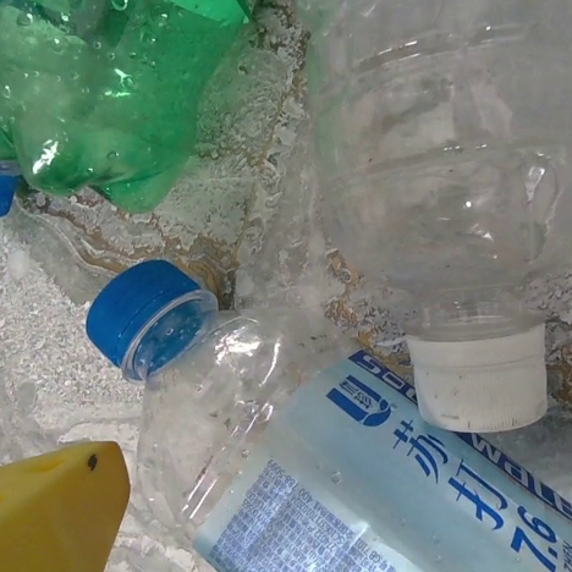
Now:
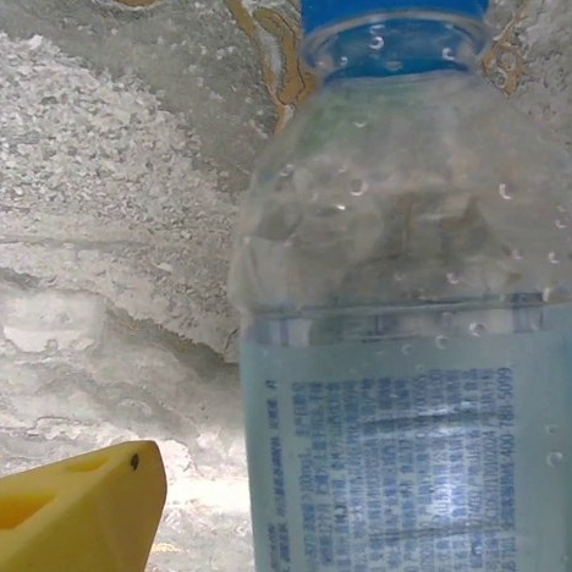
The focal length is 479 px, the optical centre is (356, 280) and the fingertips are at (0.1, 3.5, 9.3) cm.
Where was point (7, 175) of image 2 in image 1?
[82, 383]
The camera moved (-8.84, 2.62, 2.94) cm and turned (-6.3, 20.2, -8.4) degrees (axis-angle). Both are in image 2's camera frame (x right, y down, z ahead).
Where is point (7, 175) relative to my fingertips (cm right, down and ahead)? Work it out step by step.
Same point in image 1: (82, 383)
Lens distortion: small
With the camera's turn undone = (82, 383) rotated by (6.3, -20.2, 8.4) degrees = (-220, 285)
Parallax in x = -220 - 7 = -227 px
Pixels from centre = -220 - 356 = -576 px
Depth = (focal length · move right - pixels from centre · move ahead) / parallax = (479 · (-8.84) - (-576) · 2.94) / (-227) = (-4234.36 - (-1693.44)) / (-227) = -2540.92 / (-227) = 11.2 cm
Right of the camera = (x - centre x) · depth / focal length = (7 - 356) · 11.2 / 479 = -8.2 cm
Down from the camera = (y - centre y) · depth / focal length = (175 - 280) · 11.2 / 479 = -2.5 cm
Offset = (right, down, depth) - fingertips = (-8.2, -2.5, 11.2) - (0.1, 3.5, 9.3) = (-8.3, -6.0, 1.9) cm
Between the fingers? no
